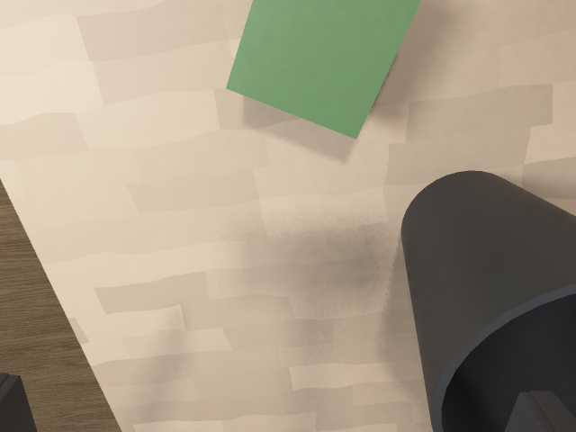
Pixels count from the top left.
How much distance lies between the cube at (320, 57) and the cup at (483, 283), point to point, in mm? Roughly is fine. Answer in a sentence.
The Euclidean distance from the cube at (320, 57) to the cup at (483, 283) measures 89 millimetres.
i need the depth for the cup at (483, 283)
Give it in mm. Roughly is fine. Answer in a sentence.
Seen from the camera, the cup at (483, 283) lies at a depth of 128 millimetres.
What's the camera's distance to the cube at (320, 57), in mm? Roughly is fine. Answer in a sentence.
The distance between the camera and the cube at (320, 57) comes out to 144 millimetres.
Please give distance of the spot at (243, 212) from the spot at (343, 6). Give it in mm. Roughly is fine. Answer in a sentence.
The straight-line distance between the spot at (243, 212) and the spot at (343, 6) is 118 millimetres.
What is the distance between the camera and the spot at (274, 247), in mm? Roughly is fine. Answer in a sentence.
From the lens, the spot at (274, 247) is about 235 millimetres away.
is the camera less than 550 millimetres away from the spot at (243, 212)
Yes.
Estimate how far the spot at (117, 146) lies from the spot at (65, 161) in the physical scene. Give it in mm. Roughly is fine. Answer in a sentence.
Taking depth into account, the spot at (65, 161) and the spot at (117, 146) are 29 millimetres apart.
